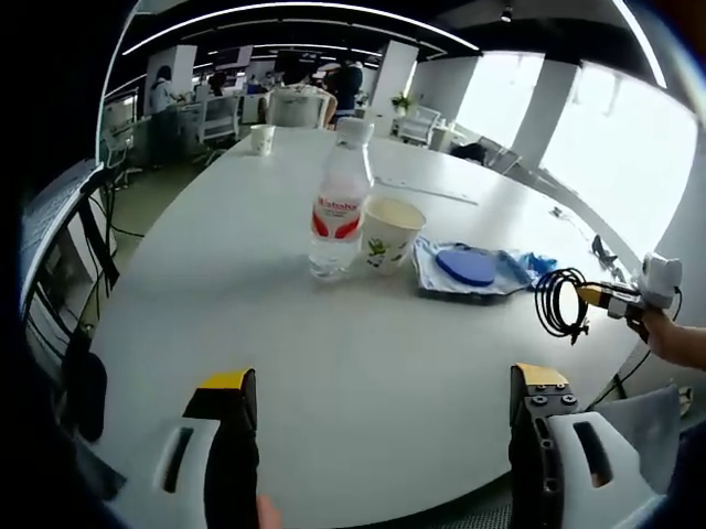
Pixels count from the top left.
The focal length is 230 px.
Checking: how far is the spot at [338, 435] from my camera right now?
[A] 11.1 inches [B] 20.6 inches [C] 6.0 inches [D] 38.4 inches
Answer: C
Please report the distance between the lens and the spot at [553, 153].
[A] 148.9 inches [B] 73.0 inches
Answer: B
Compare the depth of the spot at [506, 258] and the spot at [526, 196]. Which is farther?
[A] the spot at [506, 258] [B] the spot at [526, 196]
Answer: B
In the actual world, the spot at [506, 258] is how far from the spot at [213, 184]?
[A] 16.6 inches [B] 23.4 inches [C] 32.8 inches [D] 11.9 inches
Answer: B
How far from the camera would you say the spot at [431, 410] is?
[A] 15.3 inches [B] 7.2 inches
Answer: B
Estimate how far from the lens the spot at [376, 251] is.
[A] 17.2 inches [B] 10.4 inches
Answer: B
